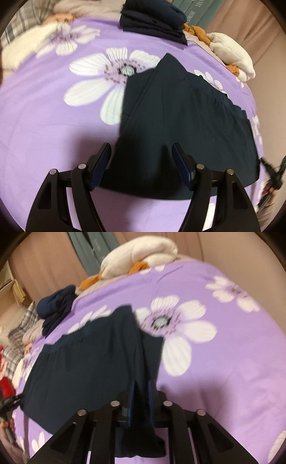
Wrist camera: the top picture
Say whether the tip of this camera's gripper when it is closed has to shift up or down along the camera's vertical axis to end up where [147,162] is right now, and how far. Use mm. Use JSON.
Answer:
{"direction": "down", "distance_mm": 22}

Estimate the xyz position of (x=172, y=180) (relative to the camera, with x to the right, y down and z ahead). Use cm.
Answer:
(3.9, 8.5, 12.6)

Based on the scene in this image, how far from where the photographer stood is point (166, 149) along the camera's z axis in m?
0.147

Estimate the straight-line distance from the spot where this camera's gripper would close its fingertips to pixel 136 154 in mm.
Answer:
14

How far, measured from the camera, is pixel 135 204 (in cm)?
11.5

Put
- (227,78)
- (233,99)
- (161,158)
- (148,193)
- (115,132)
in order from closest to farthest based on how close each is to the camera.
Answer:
(148,193) → (161,158) → (115,132) → (233,99) → (227,78)

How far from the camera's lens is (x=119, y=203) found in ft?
0.363

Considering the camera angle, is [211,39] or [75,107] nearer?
[75,107]

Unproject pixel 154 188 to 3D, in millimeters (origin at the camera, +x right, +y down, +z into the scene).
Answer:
(14, 90, 117)

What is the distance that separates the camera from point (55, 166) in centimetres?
10.4

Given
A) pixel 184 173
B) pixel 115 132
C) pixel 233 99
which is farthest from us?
pixel 233 99

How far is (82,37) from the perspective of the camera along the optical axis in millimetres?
251

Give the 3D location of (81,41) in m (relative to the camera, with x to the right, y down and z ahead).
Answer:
(-0.187, -0.230, 0.239)

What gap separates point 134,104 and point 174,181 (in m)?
0.127

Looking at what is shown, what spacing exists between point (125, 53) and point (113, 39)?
9.0cm

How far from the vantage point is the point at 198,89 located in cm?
26.5

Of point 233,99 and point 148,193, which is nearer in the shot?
point 148,193

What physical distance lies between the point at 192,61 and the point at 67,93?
482mm

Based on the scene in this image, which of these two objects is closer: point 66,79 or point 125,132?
point 125,132

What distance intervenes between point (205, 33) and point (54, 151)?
97.9cm

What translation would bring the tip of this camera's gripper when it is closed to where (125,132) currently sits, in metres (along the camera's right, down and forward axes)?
(-0.022, -0.015, 0.010)

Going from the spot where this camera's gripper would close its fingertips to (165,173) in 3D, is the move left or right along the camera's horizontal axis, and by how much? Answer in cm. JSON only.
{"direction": "right", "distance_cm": 3.0}

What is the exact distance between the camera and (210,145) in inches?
7.37

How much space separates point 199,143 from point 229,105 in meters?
0.261

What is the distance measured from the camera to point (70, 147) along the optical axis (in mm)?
126

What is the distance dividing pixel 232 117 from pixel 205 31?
2.426 ft

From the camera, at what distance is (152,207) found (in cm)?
11.9
